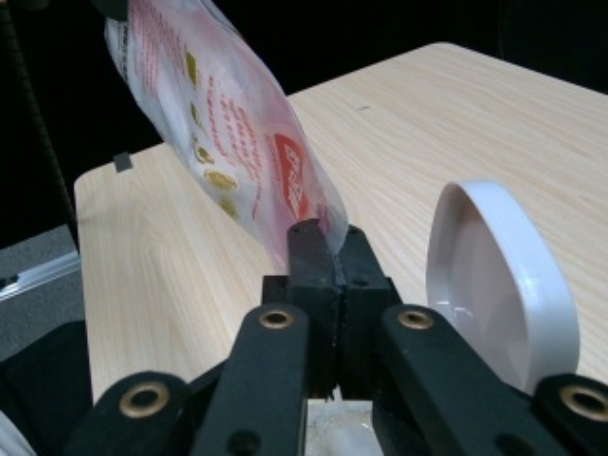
**Depth check: which is nearer the camera, the spot at pixel (154,322) or the spot at pixel (589,156)?**
the spot at pixel (154,322)

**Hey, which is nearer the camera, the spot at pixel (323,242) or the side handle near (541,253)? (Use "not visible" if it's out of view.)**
not visible

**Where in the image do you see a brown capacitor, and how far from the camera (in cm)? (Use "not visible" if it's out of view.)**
not visible

**Which is the far one, the spot at pixel (198,341) or the spot at pixel (506,206)?**
the spot at pixel (198,341)

**Any bag in view?**
yes

